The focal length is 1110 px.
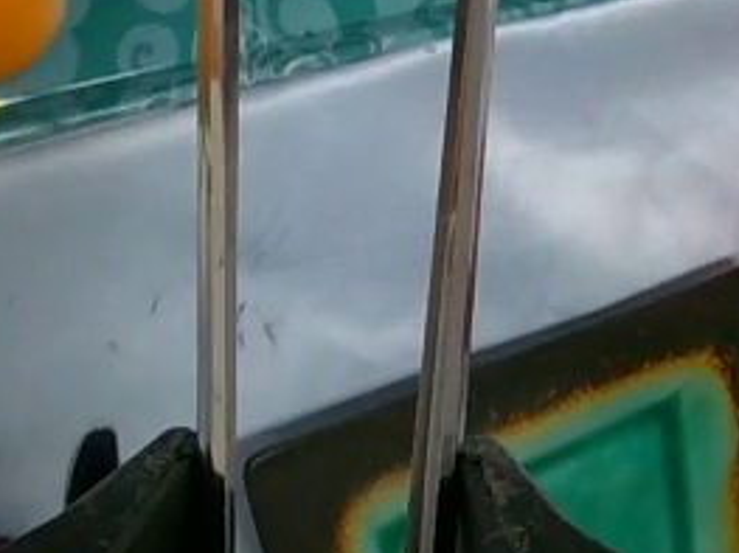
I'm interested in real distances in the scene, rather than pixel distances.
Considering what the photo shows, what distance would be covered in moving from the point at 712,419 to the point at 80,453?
220mm

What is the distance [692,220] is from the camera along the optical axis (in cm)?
38.1

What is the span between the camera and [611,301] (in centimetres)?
36.4

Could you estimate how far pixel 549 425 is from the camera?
350 mm

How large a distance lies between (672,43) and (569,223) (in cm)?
6.7

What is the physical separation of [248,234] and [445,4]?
8.9cm

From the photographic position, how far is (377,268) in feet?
1.052

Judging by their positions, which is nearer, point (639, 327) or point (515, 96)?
point (515, 96)

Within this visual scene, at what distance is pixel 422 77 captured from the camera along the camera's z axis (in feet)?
1.014

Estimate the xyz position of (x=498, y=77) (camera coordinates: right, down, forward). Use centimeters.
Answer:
(3.8, -5.7, 32.3)

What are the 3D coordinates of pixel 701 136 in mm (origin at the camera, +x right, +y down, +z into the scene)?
(113, -47, 376)

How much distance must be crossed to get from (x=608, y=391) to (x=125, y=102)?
182mm

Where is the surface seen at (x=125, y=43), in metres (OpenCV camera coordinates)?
(-0.060, -0.058, 0.277)

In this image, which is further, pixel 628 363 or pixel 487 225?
pixel 628 363

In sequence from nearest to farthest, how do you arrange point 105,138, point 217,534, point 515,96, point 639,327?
point 217,534 < point 105,138 < point 515,96 < point 639,327

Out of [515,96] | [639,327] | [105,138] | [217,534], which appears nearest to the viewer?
[217,534]

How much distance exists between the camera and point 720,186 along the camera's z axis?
38.5 cm

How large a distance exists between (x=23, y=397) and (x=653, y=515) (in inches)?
8.77

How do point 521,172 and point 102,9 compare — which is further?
point 521,172

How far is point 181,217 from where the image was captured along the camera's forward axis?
28.7 cm

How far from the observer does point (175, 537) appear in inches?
4.77

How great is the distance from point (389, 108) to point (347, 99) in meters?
0.014

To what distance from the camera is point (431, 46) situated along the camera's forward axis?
0.306 metres
